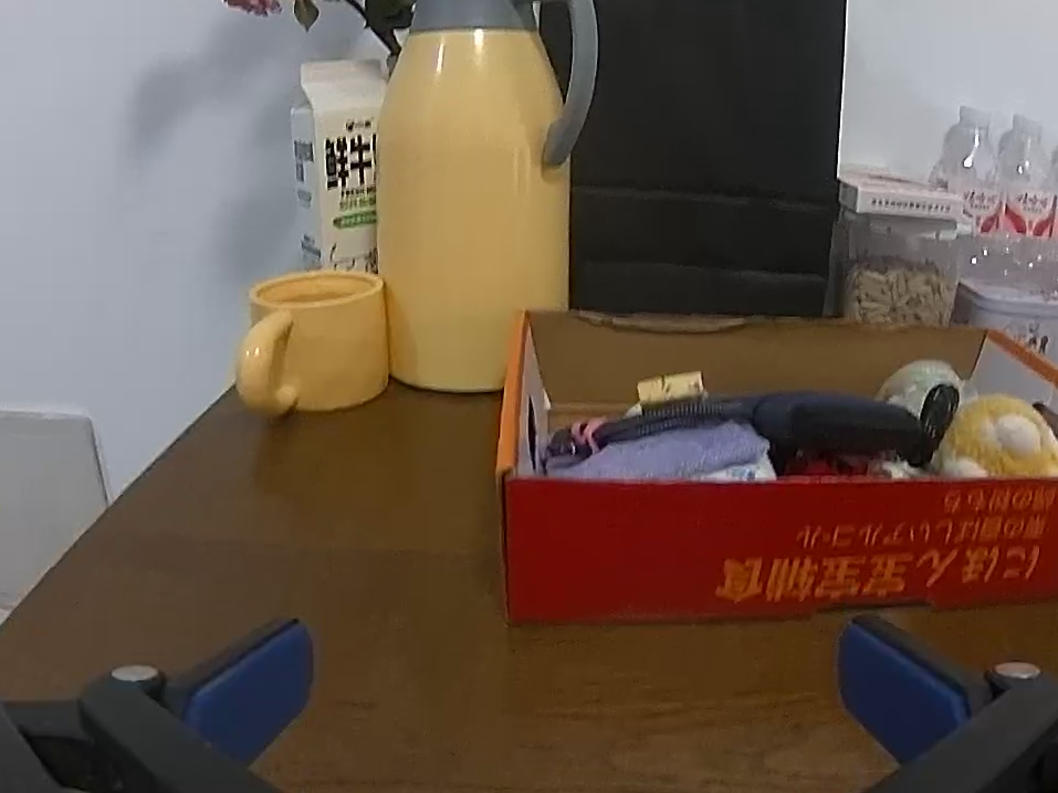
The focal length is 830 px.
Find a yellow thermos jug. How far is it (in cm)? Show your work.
Location: (473, 180)
Endpoints: (378, 154), (568, 178)
Apparent size = √((568 - 378)² + (178 - 154)²) = 192 px
True size ≈ 13.3 cm
Distance = focal length × true size / apparent size = 830 × 13.3 / 192 = 57.5 cm
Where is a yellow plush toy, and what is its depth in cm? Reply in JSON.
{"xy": [1009, 440], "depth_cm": 35.3}
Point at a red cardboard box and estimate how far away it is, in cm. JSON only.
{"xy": [827, 556], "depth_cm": 32.9}
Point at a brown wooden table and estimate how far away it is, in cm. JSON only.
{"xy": [385, 522], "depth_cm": 41.5}
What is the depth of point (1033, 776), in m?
0.077
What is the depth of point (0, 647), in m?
0.297
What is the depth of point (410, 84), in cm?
51.6
